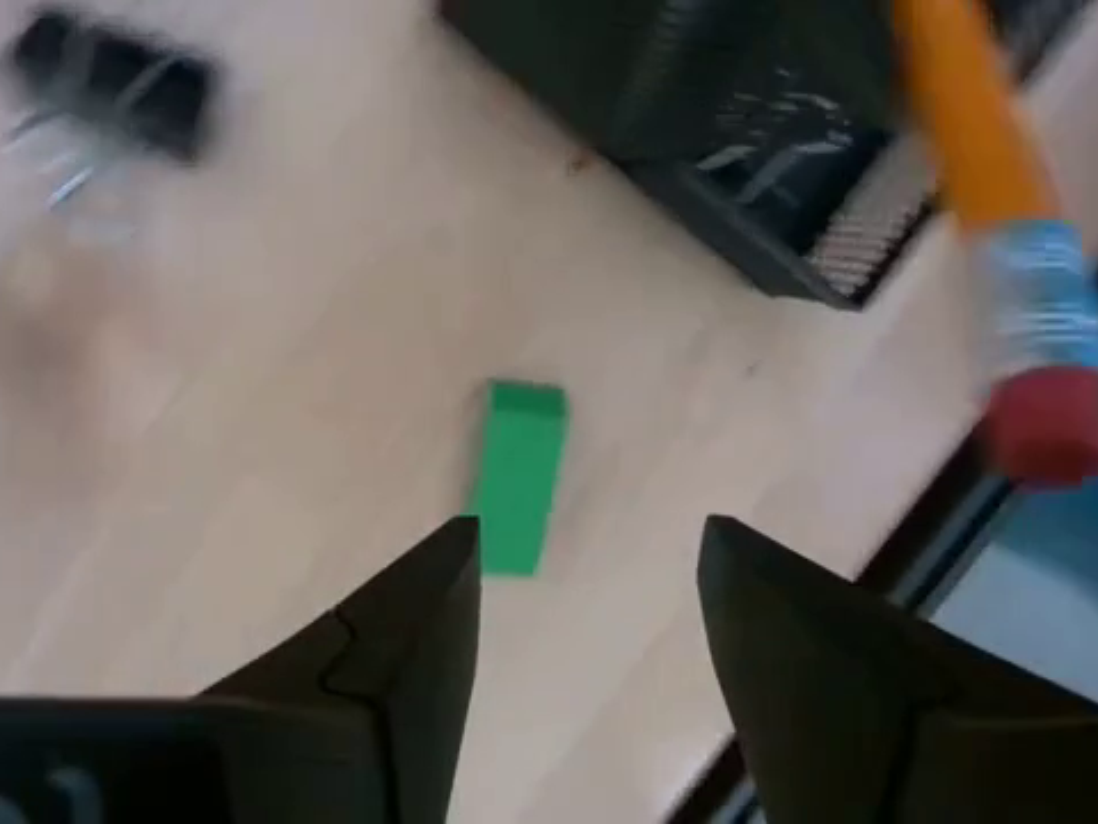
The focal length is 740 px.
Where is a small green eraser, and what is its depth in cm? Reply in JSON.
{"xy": [518, 472], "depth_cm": 18.2}
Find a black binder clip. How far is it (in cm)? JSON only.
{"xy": [110, 94], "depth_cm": 14.2}
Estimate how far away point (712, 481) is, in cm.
20.5
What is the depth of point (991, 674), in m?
0.062
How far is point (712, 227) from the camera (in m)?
0.174
